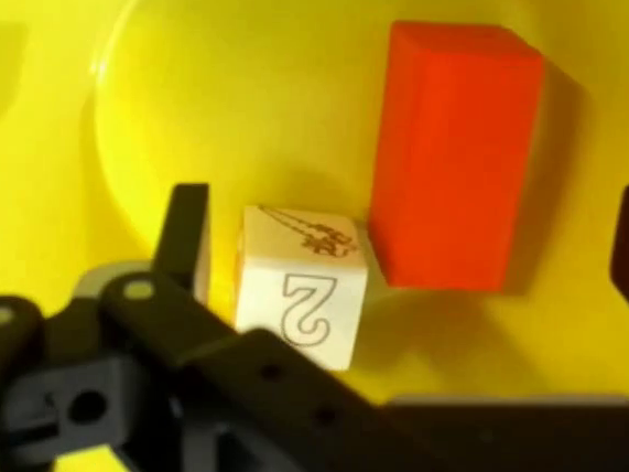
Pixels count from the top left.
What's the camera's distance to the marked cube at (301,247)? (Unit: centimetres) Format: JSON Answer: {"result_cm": 20.0}
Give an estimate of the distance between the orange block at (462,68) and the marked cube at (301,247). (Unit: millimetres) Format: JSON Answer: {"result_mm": 59}
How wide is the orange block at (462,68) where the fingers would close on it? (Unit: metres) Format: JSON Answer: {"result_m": 0.037}
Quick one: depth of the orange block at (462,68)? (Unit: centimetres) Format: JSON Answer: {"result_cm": 17.6}
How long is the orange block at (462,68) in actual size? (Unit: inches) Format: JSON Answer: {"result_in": 2.5}
